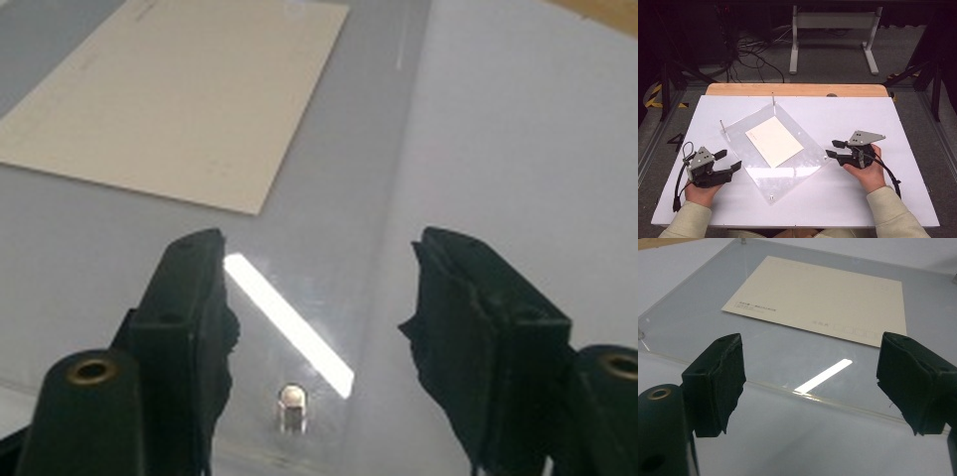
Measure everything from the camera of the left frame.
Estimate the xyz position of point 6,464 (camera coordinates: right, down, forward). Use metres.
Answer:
(-0.036, 0.027, 0.062)

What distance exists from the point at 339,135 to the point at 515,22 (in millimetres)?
157

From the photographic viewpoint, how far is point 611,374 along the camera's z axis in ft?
0.224

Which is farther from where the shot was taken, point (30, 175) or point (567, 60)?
point (567, 60)

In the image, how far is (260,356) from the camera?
17.6 centimetres

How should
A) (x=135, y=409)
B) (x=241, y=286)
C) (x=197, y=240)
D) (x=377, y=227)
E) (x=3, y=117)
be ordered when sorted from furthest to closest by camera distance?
(x=3, y=117), (x=377, y=227), (x=241, y=286), (x=197, y=240), (x=135, y=409)

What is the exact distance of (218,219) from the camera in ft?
0.703

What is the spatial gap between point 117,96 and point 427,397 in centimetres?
19.9

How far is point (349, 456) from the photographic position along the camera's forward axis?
0.157 metres

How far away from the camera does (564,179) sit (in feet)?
0.799

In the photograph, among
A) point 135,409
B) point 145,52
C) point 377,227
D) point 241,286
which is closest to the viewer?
point 135,409

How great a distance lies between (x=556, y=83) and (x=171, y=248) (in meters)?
0.260

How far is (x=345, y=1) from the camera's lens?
1.134ft

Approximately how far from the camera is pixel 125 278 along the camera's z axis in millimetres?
192

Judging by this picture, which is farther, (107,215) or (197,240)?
(107,215)

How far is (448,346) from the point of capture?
0.088m

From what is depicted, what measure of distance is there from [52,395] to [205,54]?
0.262m

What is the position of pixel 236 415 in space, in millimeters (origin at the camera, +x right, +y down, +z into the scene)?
(-24, 52, 162)

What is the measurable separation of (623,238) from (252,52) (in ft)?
0.644

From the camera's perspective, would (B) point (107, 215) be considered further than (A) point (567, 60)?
No

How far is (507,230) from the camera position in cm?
22.1

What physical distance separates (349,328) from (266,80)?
0.149m

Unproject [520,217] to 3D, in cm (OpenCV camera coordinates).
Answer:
(7.8, -0.8, 22.6)
